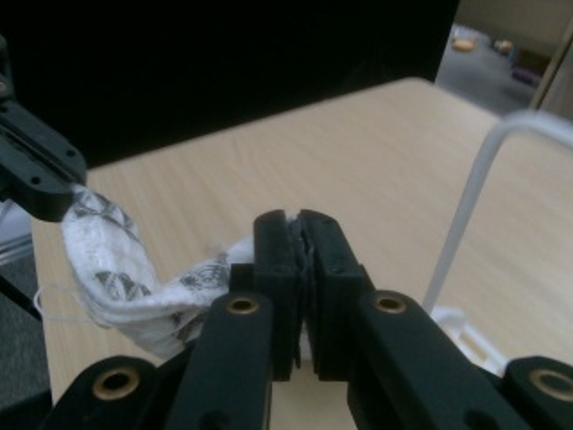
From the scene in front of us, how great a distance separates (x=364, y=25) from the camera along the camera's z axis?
1384mm

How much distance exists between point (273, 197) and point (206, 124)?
935 millimetres

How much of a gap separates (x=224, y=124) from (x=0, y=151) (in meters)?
1.24

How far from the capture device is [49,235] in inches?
14.76

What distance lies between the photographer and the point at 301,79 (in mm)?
1384

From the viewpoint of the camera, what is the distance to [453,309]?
0.32 metres

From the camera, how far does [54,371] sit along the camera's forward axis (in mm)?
274

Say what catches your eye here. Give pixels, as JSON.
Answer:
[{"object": "cloth", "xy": [119, 276]}]

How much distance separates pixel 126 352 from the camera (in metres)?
0.29

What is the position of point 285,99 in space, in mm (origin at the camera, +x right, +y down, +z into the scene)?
(-5, -414, 1398)

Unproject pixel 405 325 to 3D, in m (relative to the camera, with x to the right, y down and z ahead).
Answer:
(0.019, 0.018, 0.064)

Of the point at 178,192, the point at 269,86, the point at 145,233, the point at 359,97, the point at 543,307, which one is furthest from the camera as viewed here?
the point at 269,86

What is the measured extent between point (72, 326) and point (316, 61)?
126.9cm

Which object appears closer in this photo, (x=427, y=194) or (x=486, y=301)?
(x=486, y=301)

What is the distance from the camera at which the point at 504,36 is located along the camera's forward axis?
1615mm

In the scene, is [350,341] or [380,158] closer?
[350,341]

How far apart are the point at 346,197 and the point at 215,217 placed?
14.1cm

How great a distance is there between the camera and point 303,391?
270 mm
